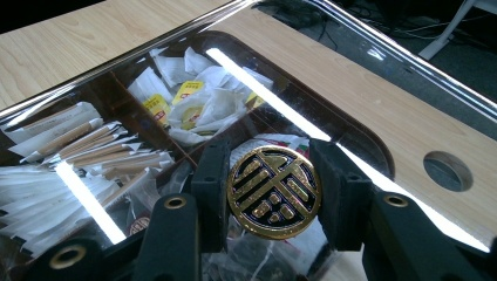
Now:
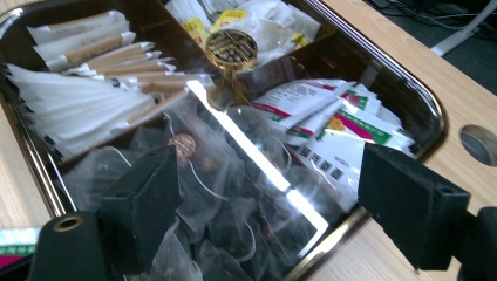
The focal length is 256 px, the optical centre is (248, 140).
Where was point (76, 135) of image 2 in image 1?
[45, 230]
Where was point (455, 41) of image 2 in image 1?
[433, 50]
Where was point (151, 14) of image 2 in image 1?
[119, 94]
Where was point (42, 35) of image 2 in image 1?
[18, 135]
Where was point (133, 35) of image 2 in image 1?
[100, 120]
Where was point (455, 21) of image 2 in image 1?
[430, 31]
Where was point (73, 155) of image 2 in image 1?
[43, 249]
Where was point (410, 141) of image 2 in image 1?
hidden
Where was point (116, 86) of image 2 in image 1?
[82, 176]
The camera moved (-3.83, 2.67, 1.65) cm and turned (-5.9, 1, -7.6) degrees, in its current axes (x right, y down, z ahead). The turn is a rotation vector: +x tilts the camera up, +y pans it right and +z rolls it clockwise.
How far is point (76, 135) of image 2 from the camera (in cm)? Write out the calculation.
In image 1: (45, 230)
Lens distortion: small
Corrected for the turn = (45, 230) rotated by (5.9, -1, 7.6) degrees = (34, 175)
Disparity in x = 34 - 76 = -42 px
Pixels from centre = 34 - 248 = -214 px
Depth = (focal length * move right - pixels from centre * move ahead) / disparity = (256 * (-3.83) - (-214) * 1.65) / (-42) = (-980.48 - (-353.1)) / (-42) = -627.38 / (-42) = 14.9 cm
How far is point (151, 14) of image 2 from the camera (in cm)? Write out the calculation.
In image 1: (119, 94)
Lens distortion: small
Corrected for the turn = (119, 94) rotated by (5.9, -1, 7.6) degrees = (119, 48)
Disparity in y = 48 - 14 = 34 px
Pixels from centre = 48 - 140 = -92 px
Depth = (focal length * move down - pixels from centre * move ahead) / disparity = (256 * 2.67 - (-92) * 1.65) / 34 = (683.52 - (-151.8)) / 34 = 835.32 / 34 = 24.6 cm
